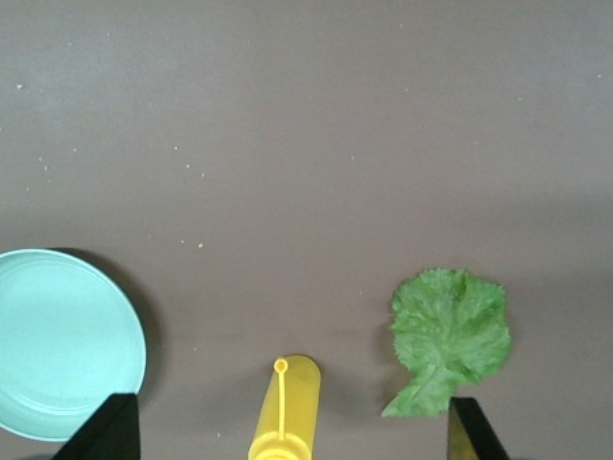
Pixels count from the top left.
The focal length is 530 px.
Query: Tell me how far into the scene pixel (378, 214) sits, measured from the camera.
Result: approx. 20 inches
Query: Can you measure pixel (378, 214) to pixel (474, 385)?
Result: approx. 8 inches
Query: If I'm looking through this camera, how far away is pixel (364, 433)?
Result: approx. 21 inches
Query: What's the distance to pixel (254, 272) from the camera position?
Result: approx. 20 inches
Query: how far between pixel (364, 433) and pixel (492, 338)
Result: approx. 7 inches
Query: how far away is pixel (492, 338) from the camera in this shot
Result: approx. 19 inches
